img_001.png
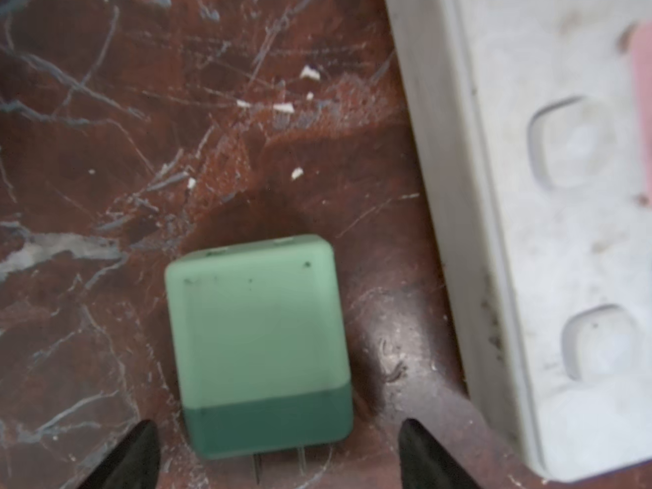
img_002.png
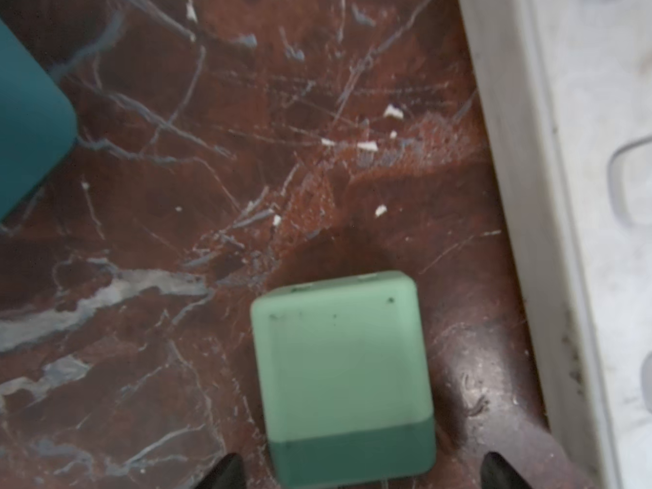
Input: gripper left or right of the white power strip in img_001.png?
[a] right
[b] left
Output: b
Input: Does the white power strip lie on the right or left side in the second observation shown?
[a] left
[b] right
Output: b
